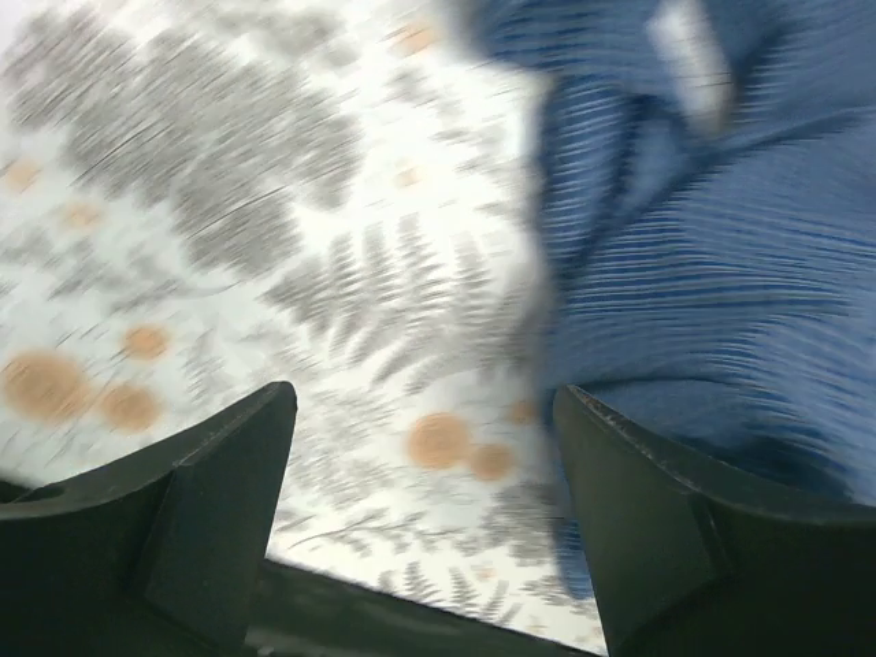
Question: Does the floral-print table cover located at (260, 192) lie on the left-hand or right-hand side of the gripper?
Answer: left

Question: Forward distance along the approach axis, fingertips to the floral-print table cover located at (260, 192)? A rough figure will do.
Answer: about 6 inches

